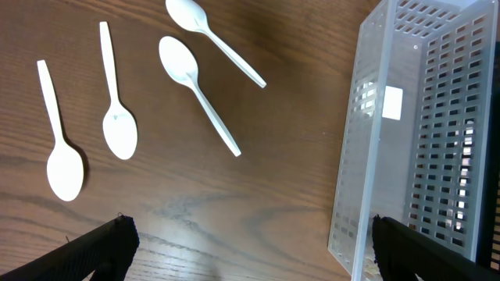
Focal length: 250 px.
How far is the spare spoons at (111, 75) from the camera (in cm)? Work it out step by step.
Actual span: about 17.1 cm
Endpoints: (102, 21), (125, 159)
Apparent span = sqrt((125 - 102)^2 + (159 - 21)^2) = 140 px
Distance = focal length * actual span / apparent span = 250 * 17.1 / 140 = 30.5 cm
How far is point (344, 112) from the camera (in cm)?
34.5
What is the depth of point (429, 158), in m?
0.324
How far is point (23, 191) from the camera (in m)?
0.284
